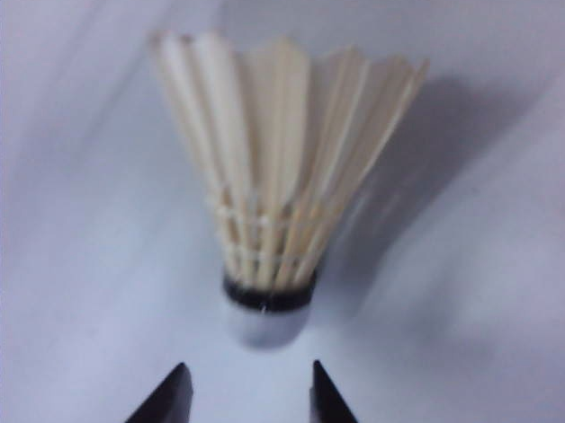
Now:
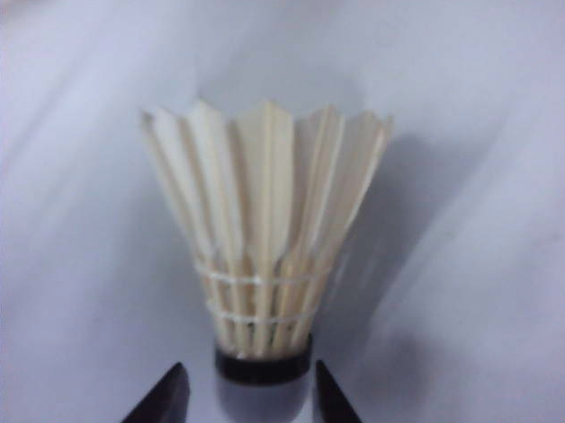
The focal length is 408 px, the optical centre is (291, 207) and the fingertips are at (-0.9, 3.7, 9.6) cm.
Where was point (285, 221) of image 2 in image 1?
[295, 168]
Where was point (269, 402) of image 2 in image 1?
[270, 328]
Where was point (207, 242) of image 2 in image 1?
[215, 179]
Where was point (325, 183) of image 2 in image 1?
[340, 133]
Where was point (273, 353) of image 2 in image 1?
[276, 286]
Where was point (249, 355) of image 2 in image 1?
[254, 286]
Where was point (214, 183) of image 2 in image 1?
[223, 122]
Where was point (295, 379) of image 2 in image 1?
[296, 310]
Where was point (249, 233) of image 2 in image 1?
[258, 175]
